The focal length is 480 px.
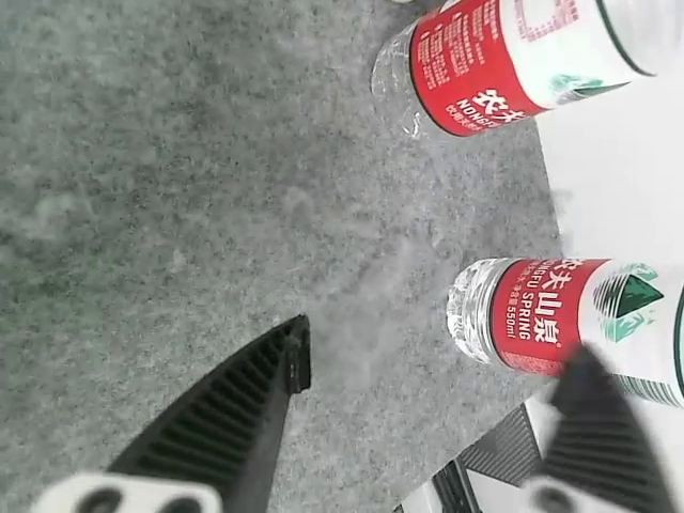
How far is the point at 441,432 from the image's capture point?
274 millimetres

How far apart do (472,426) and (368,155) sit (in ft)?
0.56

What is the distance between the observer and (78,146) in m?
0.18

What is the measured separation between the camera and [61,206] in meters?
0.18

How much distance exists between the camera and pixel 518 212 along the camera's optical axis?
1.032 ft

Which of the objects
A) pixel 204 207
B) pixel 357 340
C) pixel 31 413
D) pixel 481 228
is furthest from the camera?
pixel 481 228

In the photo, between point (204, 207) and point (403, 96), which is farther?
point (403, 96)

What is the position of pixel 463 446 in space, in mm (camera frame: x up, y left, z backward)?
(-111, -65, -282)

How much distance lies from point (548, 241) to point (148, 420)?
0.870 feet

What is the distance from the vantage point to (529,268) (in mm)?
258

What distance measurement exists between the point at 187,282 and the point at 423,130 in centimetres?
15.4

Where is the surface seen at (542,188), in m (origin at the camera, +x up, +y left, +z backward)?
(0.046, -0.129, -0.328)

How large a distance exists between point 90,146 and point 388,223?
5.57 inches

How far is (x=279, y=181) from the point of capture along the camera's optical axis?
22.3 centimetres

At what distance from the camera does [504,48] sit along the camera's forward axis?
7.31 inches

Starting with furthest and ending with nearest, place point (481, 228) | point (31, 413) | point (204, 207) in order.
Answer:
point (481, 228) > point (204, 207) > point (31, 413)

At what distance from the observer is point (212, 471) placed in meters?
0.08

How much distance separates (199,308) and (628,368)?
18.3cm

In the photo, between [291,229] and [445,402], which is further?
[445,402]

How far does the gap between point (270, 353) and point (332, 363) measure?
124 mm

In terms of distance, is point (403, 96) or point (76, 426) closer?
point (76, 426)

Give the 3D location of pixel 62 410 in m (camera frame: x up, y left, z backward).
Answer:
(-0.056, 0.105, -0.175)

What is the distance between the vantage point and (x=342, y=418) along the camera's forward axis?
0.782ft
